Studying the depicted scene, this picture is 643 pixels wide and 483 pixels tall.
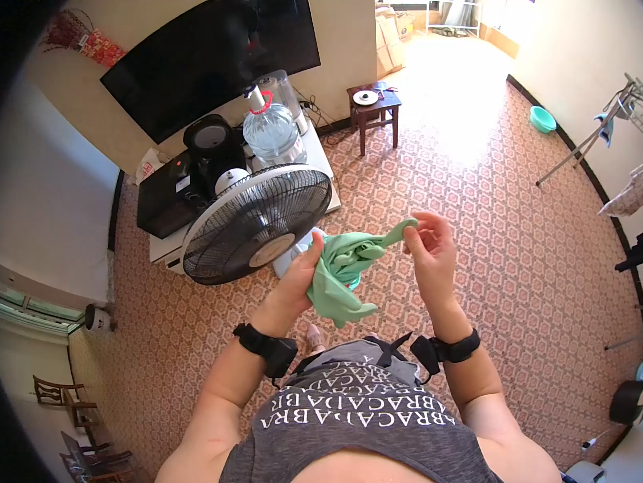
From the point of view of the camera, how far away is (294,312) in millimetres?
372

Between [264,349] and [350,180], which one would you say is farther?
[350,180]

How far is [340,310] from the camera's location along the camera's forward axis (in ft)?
1.160

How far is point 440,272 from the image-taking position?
0.309 metres

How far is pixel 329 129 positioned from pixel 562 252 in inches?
80.01

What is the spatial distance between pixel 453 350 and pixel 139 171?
186.7cm

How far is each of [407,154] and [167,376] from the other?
2627mm

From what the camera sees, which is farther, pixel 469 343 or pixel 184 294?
pixel 184 294

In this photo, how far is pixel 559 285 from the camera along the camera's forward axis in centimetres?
109.2

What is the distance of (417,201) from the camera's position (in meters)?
1.506

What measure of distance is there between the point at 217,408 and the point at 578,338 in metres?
2.127

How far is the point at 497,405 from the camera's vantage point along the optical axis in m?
0.233

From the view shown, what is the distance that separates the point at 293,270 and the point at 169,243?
1.323 m

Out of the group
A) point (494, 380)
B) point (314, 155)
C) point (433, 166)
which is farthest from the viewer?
point (433, 166)

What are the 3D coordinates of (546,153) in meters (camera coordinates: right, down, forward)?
(1.971, -0.820, 1.416)

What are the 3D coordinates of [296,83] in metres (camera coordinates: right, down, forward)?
(-0.193, -1.003, 1.347)

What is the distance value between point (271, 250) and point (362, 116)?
124.2 cm

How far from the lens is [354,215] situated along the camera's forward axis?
1.567 m

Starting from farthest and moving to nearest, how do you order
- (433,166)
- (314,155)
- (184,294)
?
1. (184,294)
2. (433,166)
3. (314,155)

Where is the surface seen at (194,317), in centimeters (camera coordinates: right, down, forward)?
(-96.2, 54.7, 161.5)

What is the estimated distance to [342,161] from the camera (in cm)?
172.0

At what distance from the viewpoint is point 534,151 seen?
1.462 meters

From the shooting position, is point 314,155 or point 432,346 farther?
point 314,155
